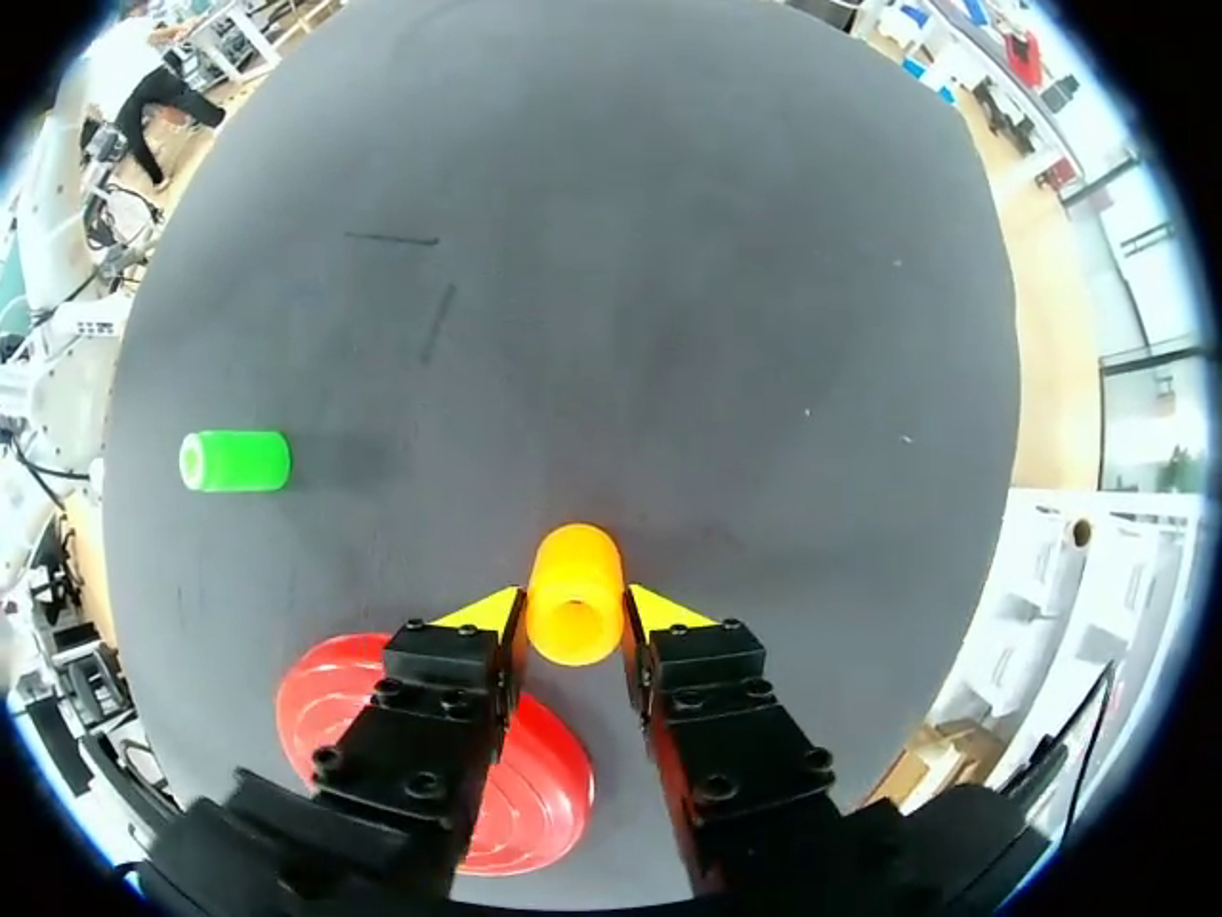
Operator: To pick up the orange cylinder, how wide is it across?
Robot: 1.1 inches
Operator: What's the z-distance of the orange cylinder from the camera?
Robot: 4.4 inches
